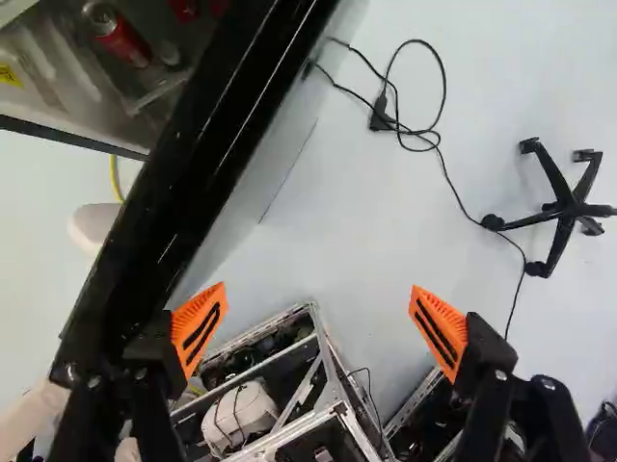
camera to the spot at pixel (x=234, y=283) distance pls
(Unit: centimetres) Format: JSON Answer: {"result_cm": 91.5}
Find the distance between the spot at pixel (x=420, y=337) and the camera. (Unit: centimetres) Format: JSON Answer: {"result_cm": 112.6}
Need depth of the spot at pixel (x=264, y=263) from the camera. (Unit: centimetres) Format: JSON Answer: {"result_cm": 92.5}
How far is the spot at pixel (x=264, y=263) located from the spot at pixel (x=116, y=57) in centimetres? Format: JSON Answer: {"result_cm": 69.2}
